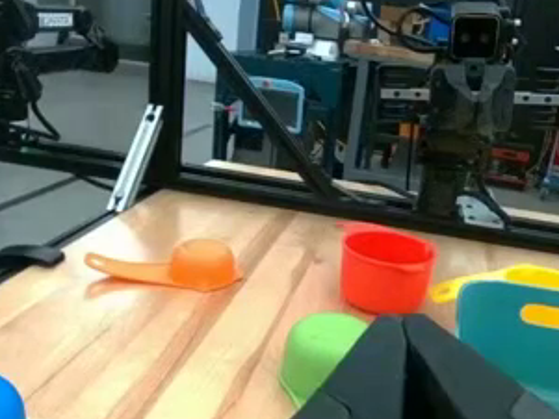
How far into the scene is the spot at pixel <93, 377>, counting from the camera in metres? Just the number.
0.397
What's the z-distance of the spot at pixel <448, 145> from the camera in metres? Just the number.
0.693
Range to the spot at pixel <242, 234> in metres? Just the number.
0.668
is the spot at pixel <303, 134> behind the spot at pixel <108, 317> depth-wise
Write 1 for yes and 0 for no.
1
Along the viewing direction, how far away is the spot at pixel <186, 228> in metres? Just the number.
0.672
